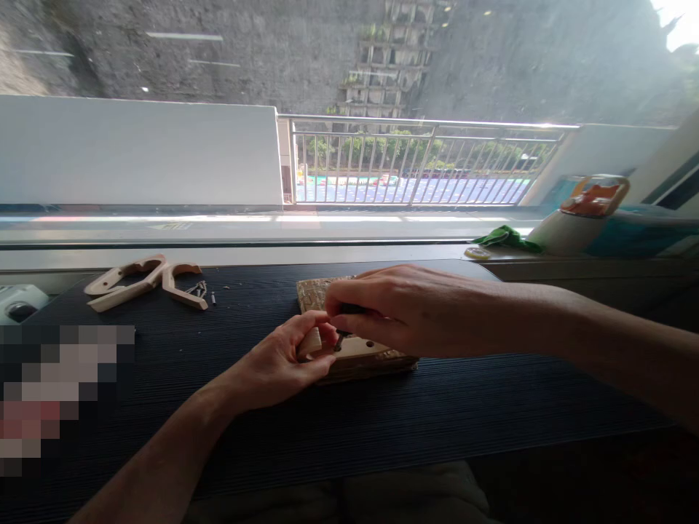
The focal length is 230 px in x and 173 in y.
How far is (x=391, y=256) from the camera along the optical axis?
57.5 cm

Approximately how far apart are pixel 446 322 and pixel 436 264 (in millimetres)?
437

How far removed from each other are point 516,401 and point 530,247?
0.550 meters

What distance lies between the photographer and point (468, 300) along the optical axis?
0.127 metres

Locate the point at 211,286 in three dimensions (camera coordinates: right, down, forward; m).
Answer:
(-0.245, 0.058, 0.385)

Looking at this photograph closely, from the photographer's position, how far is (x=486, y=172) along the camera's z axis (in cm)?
326.4

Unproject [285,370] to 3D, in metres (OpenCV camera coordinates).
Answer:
(-0.054, 0.122, 0.187)

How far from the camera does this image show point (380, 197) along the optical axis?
10.129 feet

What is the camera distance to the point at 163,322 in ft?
1.006

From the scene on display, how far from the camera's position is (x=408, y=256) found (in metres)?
0.579

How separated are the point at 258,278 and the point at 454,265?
412mm

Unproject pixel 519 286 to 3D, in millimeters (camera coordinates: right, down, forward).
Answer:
(93, 19, 141)

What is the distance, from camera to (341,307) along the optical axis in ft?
0.556

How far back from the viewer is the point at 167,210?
481mm

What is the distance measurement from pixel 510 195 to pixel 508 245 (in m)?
3.633

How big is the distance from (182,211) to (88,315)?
1.070 ft

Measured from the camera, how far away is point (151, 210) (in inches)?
18.43
